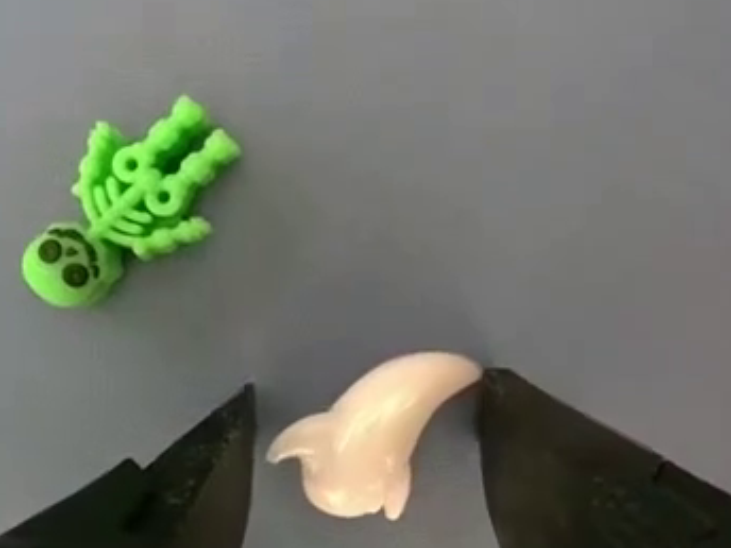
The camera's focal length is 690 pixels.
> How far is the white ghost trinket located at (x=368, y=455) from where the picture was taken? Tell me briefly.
Somewhere near 100 millimeters.
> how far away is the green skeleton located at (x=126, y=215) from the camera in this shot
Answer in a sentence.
It's 90 millimeters away.
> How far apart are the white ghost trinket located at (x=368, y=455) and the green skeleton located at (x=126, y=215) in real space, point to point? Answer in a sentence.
That's roughly 48 millimeters.
